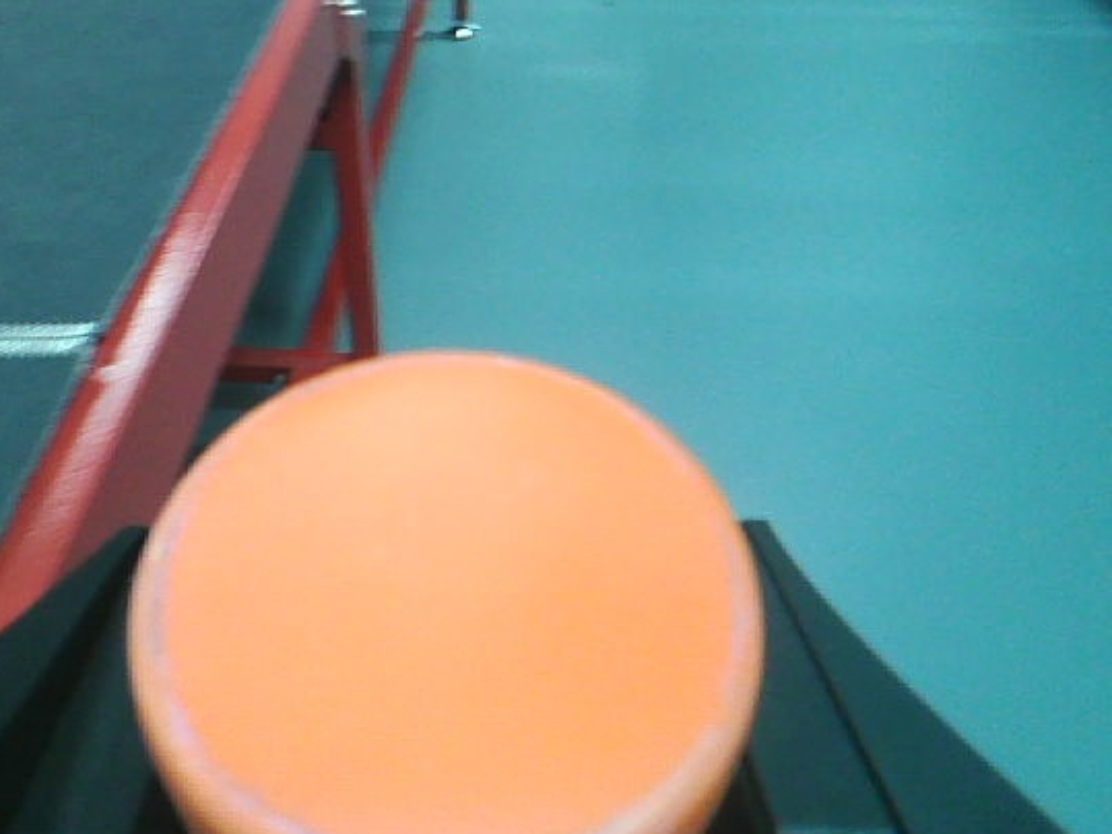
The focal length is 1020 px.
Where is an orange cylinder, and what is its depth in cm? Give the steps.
Location: (444, 601)
Endpoints: (133, 596), (756, 596)
Size in pixels = 756 − 133 = 623 px
Real size ≈ 5.3 cm
Depth = focal length × real size ÷ size in pixels = 1020 × 5.3 ÷ 623 = 8.7 cm
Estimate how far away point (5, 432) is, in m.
0.56
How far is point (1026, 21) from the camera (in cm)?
241.7
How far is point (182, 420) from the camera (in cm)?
64.4
